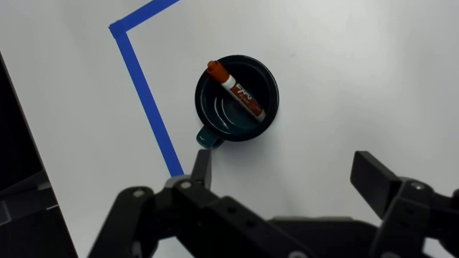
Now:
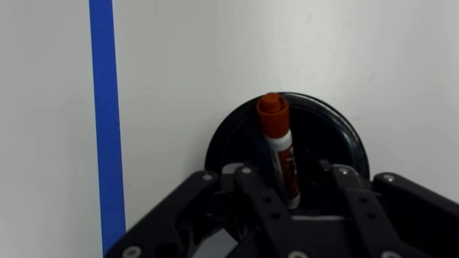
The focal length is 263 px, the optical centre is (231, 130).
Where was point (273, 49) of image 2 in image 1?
[228, 33]
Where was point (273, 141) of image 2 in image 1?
[223, 84]
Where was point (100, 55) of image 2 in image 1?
[135, 77]
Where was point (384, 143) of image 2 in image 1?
[315, 63]
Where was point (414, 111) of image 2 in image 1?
[329, 35]
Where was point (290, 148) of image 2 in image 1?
[236, 85]
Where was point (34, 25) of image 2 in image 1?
[97, 74]
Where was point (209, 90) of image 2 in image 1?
[199, 72]
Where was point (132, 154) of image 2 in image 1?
[171, 126]
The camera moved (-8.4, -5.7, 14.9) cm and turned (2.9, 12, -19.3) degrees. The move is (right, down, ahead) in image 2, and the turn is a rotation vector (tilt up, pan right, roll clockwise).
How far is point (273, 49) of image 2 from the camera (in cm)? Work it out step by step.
In image 1: (228, 33)
Lens distortion: small
Without the rotation = (228, 33) rotated by (-2.9, -12, 19.3) degrees = (204, 42)
Parallax in x = 204 - 273 = -69 px
Pixels from centre = 204 - 231 = -27 px
Depth = (focal length · move right - pixels from centre · move ahead) / parallax = (263 · (-8.4) - (-27) · 14.9) / (-69) = (-2209.2 - (-402.3)) / (-69) = -1806.9 / (-69) = 26.2 cm
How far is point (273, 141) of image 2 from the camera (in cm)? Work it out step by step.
In image 1: (223, 84)
Lens distortion: small
Without the rotation = (223, 84) rotated by (-2.9, -12, 19.3) degrees = (182, 87)
Parallax in x = 182 - 273 = -91 px
Pixels from centre = 182 - 231 = -49 px
Depth = (focal length · move right - pixels from centre · move ahead) / parallax = (263 · (-8.4) - (-49) · 14.9) / (-91) = (-2209.2 - (-730.1)) / (-91) = -1479.1 / (-91) = 16.3 cm
